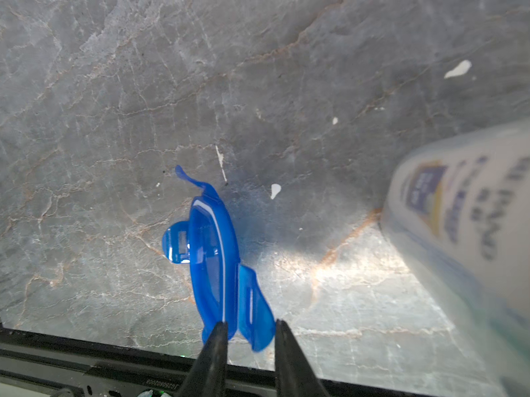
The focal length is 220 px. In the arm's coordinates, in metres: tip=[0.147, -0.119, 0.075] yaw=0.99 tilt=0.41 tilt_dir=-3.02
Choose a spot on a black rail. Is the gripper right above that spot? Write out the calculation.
Black rail: pixel (87, 359)
Going straight down, the gripper lands at: (275, 259)
Gap right in the picture ≈ -0.199 m
Gap up in the picture ≈ -0.126 m
Picture right, in the arm's axes = (cos(yaw), sin(yaw)) = (cos(0.99), sin(0.99)) = (0.549, 0.836)
Picture up, in the arm's axes = (-sin(yaw), cos(yaw)) = (-0.836, 0.549)
Move = gap right × picture right + gap up × picture up = -0.199 × (0.549, 0.836) + (-0.126) × (-0.836, 0.549) = (-0.004, -0.236) m
Target = tip + move = (0.147, -0.119) + (-0.004, -0.236) = (0.143, -0.355) m
Distance to move = √((-0.004)² + (-0.236)²) = 0.236 m
Lined up (within 0.02 m)? 0.236 ≥ 0.02, so no
